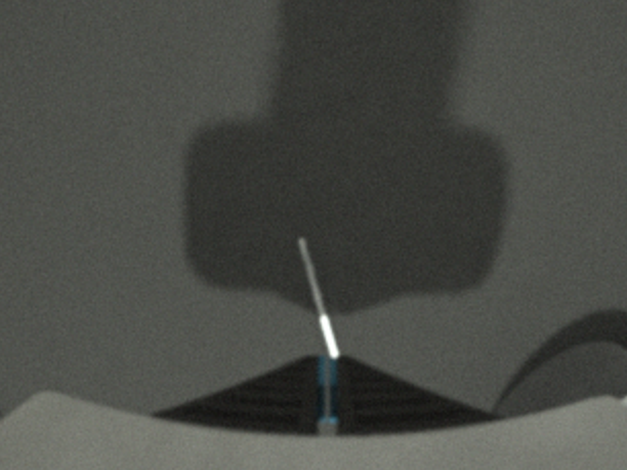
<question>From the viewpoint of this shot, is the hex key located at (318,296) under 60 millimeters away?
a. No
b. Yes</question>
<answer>a.</answer>
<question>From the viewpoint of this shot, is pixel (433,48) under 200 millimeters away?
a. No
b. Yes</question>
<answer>b.</answer>
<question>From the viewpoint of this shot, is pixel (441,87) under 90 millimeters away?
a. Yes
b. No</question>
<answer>b.</answer>
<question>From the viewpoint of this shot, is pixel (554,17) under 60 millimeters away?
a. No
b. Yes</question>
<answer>a.</answer>
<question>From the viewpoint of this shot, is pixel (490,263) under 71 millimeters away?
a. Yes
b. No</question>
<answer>b.</answer>
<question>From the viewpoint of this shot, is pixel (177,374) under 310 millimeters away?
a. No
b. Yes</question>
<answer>b.</answer>
